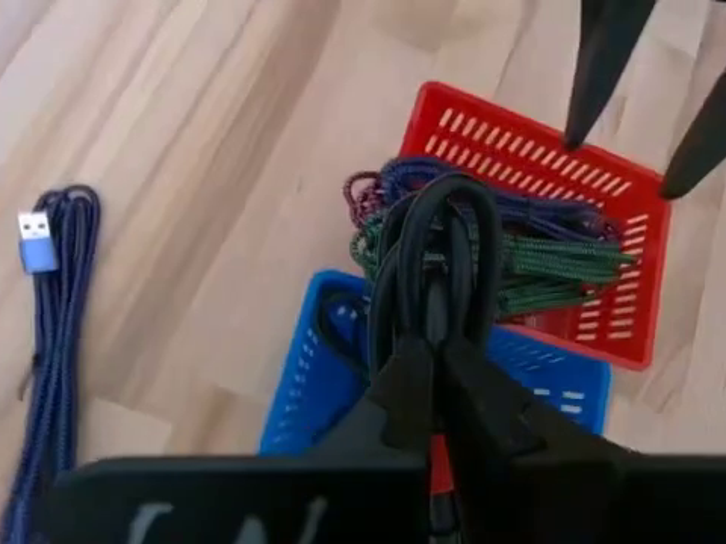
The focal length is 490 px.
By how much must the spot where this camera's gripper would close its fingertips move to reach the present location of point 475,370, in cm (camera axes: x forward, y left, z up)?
(-2.5, -0.3, 0.3)

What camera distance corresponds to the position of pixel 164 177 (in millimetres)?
277

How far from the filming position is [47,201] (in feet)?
0.846

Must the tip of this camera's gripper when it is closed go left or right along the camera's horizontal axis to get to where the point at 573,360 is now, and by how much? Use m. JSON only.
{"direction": "right", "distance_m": 0.089}

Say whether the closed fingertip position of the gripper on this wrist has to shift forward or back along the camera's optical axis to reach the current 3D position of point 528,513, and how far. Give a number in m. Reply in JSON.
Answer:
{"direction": "back", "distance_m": 0.056}

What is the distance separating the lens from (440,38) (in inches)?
12.82

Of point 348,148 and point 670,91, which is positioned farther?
point 670,91

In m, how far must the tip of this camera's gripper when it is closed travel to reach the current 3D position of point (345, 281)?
0.116

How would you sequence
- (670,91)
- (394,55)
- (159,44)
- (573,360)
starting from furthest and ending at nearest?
(670,91) → (394,55) → (159,44) → (573,360)

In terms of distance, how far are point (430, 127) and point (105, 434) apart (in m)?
0.226

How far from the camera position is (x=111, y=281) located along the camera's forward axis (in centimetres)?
26.1

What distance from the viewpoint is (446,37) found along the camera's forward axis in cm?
32.6

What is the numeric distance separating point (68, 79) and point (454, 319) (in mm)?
274

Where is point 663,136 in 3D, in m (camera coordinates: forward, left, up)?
(0.340, -0.217, 0.098)

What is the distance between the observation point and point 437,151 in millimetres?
276

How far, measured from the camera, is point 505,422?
0.066 metres

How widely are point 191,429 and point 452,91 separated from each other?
218 millimetres

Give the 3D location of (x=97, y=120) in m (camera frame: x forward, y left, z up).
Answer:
(0.278, 0.146, 0.084)

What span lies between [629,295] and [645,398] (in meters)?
0.084

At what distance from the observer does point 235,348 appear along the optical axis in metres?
0.265

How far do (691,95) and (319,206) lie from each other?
29.4 centimetres

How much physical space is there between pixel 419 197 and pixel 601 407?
173 mm

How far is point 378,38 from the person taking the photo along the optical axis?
0.318 meters

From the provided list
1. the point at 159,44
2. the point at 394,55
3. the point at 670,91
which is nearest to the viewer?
the point at 159,44

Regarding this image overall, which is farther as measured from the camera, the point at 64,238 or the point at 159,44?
the point at 159,44

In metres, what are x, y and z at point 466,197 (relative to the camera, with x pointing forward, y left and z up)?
(0.117, -0.025, 0.018)

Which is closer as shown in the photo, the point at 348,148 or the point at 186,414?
the point at 186,414
